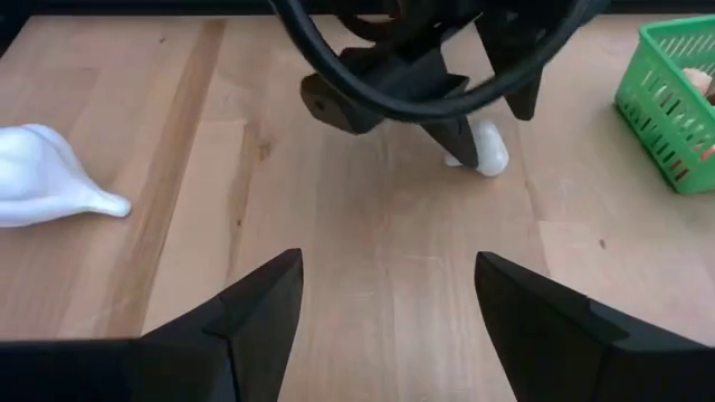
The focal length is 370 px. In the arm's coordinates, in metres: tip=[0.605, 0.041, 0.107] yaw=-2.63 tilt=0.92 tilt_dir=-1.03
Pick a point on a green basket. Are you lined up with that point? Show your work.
Green basket: at (668, 113)
Where the gripper would land if lowered straight down: (387, 338)
Offset right in the picture ≈ 0.182 m
Offset up in the picture ≈ 0.127 m
Picture right, in the arm's axes = (cos(yaw), sin(yaw)) = (cos(-2.63), sin(-2.63)) = (-0.872, -0.490)
Picture up, in the arm's axes = (-sin(yaw), cos(yaw)) = (0.490, -0.872)
Move = offset right × picture right + offset up × picture up = 0.182 × (-0.872, -0.490) + 0.127 × (0.490, -0.872) = (-0.096, -0.200) m
Target = tip + move = (0.605, 0.041) + (-0.096, -0.200) = (0.509, -0.159) m
Distance to move = √((-0.096)² + (-0.200)²) = 0.222 m
Lined up (within 0.02 m)? 0.222 ≥ 0.02, so no
